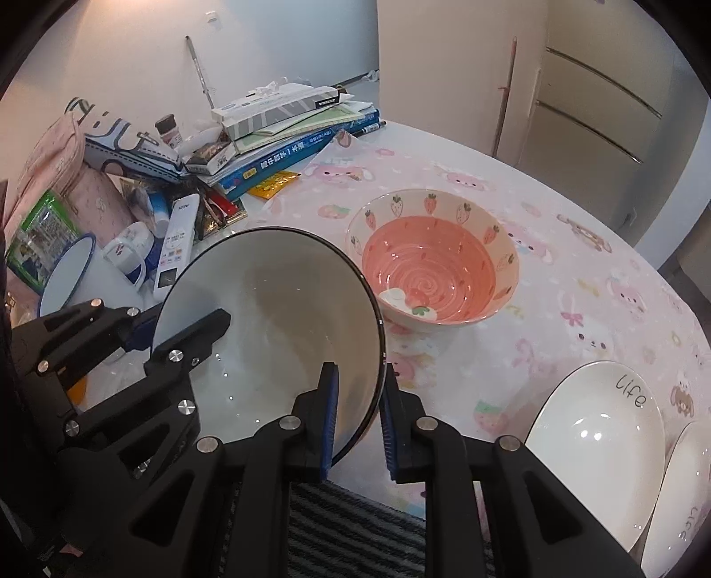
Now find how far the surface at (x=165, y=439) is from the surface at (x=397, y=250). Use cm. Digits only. 21.0
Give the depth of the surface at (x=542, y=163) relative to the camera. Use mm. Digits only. 823
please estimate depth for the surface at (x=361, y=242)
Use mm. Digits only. 197
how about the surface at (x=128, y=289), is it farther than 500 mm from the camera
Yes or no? no
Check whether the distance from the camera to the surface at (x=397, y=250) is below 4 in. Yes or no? no
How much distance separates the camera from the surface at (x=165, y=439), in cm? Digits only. 6.7
